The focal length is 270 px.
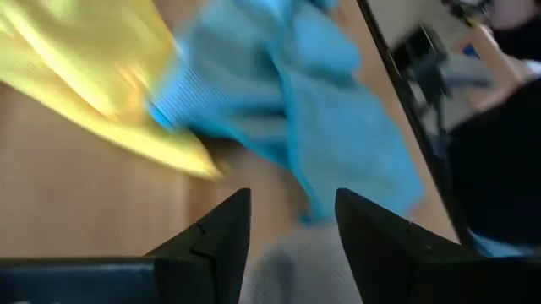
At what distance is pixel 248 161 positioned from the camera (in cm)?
17.3

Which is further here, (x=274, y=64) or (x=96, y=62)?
(x=274, y=64)

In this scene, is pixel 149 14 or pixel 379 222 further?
pixel 149 14

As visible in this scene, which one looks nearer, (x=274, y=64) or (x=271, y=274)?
(x=271, y=274)

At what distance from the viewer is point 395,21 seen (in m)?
0.387

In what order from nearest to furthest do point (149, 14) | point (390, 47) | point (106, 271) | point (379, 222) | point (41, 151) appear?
point (106, 271)
point (379, 222)
point (41, 151)
point (149, 14)
point (390, 47)

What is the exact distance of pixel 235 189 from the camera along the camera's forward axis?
16.1 centimetres

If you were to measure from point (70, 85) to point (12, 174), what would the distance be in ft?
0.169

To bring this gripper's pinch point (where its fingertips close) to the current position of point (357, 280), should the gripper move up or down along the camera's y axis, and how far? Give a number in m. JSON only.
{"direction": "down", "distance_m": 0.021}

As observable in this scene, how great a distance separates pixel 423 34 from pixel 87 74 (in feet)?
0.967

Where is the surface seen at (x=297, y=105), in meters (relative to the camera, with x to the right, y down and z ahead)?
(0.016, -0.032, 0.176)

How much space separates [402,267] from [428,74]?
283 millimetres

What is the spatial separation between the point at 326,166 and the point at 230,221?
4.36 inches

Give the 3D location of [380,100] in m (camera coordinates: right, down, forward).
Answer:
(0.109, -0.055, 0.275)

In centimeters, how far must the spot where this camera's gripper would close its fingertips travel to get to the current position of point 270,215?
5.7

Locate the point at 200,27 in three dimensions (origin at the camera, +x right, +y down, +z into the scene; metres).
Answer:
(-0.048, -0.085, 0.181)

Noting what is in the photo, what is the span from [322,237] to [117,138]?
13.1 cm

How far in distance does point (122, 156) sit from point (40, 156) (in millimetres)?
33

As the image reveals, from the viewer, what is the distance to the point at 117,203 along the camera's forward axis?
13.0 centimetres

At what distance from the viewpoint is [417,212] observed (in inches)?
8.78

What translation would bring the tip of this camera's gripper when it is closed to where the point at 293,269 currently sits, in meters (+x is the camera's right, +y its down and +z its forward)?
(0.002, 0.046, 0.045)

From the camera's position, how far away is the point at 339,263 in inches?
6.66

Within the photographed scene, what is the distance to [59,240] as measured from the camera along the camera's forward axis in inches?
4.49

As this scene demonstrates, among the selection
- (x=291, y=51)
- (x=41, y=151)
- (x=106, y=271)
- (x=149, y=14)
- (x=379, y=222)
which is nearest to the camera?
(x=106, y=271)

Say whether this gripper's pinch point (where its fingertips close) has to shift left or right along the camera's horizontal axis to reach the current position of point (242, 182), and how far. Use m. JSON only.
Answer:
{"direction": "left", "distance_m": 0.028}

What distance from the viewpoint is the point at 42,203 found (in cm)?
11.7

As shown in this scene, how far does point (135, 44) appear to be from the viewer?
0.168 m
